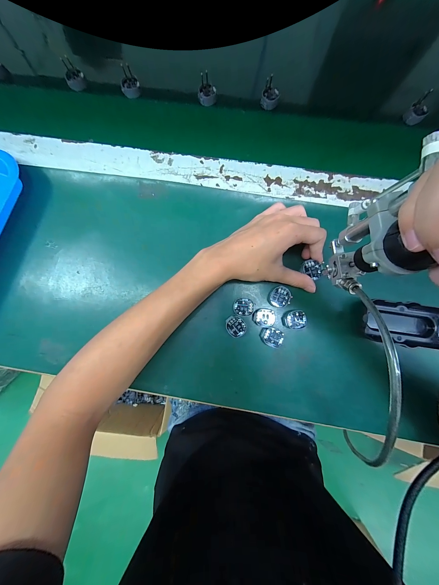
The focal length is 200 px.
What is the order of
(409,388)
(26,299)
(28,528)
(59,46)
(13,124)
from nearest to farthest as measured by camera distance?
(28,528), (409,388), (26,299), (13,124), (59,46)

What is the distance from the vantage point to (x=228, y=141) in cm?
35.5

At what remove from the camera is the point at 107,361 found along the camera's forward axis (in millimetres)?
214

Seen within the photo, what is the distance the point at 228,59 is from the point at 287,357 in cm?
80.5

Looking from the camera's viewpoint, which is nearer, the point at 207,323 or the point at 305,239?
the point at 305,239

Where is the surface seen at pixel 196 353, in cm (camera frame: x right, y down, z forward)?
(-3.1, 8.3, 27.2)

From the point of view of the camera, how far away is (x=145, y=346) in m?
0.226

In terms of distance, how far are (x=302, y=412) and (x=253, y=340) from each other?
0.370 feet

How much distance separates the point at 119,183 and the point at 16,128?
36.3 cm

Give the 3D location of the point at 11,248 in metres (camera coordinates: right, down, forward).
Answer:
(-0.304, -0.064, 0.294)

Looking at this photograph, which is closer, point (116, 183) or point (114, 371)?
point (114, 371)

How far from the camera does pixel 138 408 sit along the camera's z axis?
894mm

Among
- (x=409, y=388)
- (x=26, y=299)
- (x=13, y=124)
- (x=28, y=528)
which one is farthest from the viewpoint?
(x=13, y=124)

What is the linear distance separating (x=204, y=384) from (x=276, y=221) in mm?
226

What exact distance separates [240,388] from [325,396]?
4.42 inches

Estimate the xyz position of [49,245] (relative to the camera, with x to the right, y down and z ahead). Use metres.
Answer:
(-0.248, -0.068, 0.293)

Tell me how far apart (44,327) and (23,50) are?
3.856ft

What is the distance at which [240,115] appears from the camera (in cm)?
32.7

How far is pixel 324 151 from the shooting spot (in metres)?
0.329

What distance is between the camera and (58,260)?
29.1 centimetres

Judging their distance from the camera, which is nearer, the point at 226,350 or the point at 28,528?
the point at 28,528

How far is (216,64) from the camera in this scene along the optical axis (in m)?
0.565

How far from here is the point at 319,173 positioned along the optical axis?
0.935ft
